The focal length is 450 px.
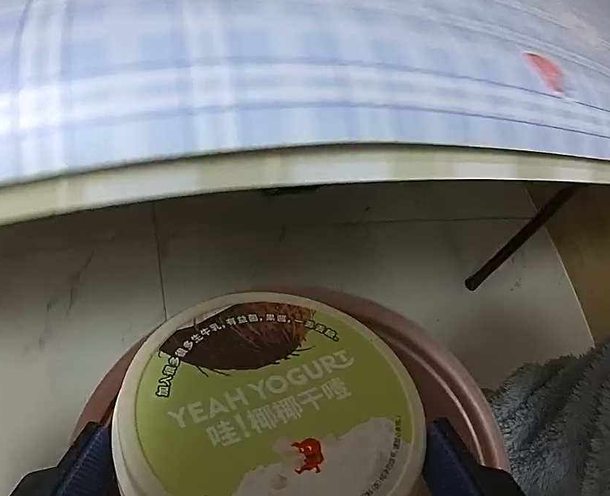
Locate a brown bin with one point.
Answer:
(471, 402)

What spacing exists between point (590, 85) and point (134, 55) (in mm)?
230

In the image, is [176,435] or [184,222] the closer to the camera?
[176,435]

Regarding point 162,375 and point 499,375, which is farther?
point 499,375

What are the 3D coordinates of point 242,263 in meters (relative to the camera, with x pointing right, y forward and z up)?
(-0.090, 0.653, -0.022)

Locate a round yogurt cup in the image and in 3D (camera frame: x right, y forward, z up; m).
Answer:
[269,446], at (-0.008, 0.096, -0.045)

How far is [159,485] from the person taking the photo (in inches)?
3.27

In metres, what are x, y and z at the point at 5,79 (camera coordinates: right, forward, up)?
(-0.085, 0.104, 0.052)

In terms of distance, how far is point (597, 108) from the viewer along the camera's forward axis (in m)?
0.199

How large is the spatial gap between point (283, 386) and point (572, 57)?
250mm

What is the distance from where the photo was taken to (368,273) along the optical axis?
70.4 centimetres

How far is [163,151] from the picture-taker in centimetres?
12.2

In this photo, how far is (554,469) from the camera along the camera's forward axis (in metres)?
0.256

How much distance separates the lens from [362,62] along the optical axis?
0.145 metres

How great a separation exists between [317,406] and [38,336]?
0.543m

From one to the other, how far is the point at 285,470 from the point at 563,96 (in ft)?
0.672

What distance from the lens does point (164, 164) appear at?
125 millimetres

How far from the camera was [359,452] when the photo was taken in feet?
0.321

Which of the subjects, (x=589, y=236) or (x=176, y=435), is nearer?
(x=176, y=435)
